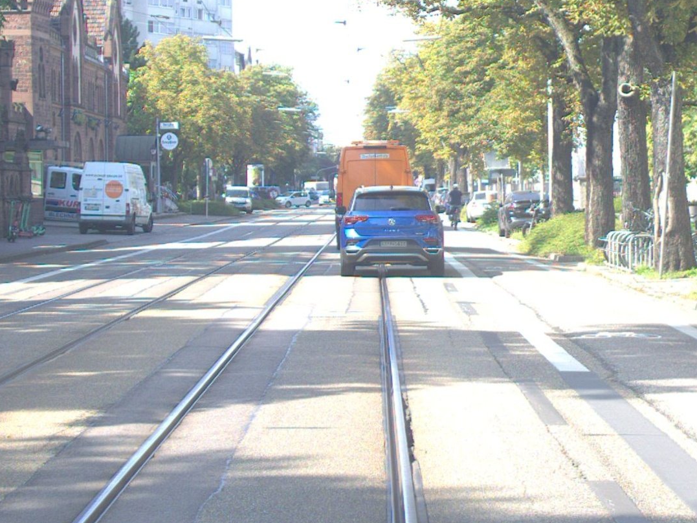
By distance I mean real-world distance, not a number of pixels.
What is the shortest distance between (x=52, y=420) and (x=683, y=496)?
4.75m

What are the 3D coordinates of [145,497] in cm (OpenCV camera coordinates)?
(-99, 114, 1089)

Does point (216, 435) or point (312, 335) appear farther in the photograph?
point (312, 335)

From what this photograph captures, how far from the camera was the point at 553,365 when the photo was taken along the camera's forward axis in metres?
18.6

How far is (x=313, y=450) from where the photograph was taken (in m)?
12.4

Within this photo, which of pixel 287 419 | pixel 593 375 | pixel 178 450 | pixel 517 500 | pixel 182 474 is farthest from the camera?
pixel 593 375

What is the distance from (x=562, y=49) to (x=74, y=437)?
1878 inches

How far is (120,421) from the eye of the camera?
14.1 metres

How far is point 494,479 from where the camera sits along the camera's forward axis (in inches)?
449

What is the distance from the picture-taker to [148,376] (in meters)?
17.3

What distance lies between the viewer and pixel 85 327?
915 inches

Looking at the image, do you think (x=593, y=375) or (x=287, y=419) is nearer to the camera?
(x=287, y=419)

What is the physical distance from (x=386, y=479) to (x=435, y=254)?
25617 mm

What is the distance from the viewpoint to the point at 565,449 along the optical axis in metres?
12.7

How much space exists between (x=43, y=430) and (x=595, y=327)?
36.2ft

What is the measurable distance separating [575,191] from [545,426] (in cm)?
4706

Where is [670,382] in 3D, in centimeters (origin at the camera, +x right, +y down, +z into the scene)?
(246, 92, 1693)

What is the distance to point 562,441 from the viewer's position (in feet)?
43.1

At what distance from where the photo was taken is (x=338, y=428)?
44.6ft

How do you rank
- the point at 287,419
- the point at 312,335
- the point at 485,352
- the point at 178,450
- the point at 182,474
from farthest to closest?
1. the point at 312,335
2. the point at 485,352
3. the point at 287,419
4. the point at 178,450
5. the point at 182,474

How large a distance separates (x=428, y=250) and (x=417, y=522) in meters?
26.7

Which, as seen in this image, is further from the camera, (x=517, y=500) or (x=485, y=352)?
(x=485, y=352)

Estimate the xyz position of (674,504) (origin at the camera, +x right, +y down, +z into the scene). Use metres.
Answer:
(1.53, 1.14, 10.43)
